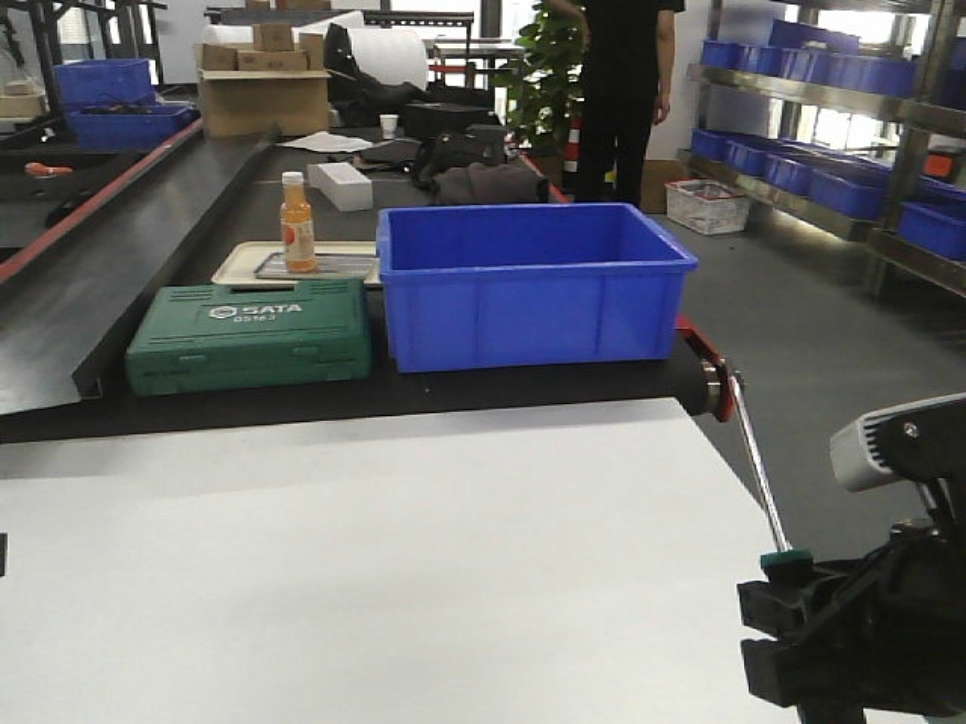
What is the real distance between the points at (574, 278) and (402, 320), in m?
0.264
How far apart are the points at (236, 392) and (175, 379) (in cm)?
8.6
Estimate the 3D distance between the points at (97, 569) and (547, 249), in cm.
92.4
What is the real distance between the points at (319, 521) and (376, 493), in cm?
8.3
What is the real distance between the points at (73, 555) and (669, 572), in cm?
67.4
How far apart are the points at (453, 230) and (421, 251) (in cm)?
7.1
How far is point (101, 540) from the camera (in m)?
0.870
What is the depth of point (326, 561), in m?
0.837
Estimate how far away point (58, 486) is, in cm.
96.5
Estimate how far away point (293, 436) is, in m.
1.072
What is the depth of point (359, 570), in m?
0.822
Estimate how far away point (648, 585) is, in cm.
80.3
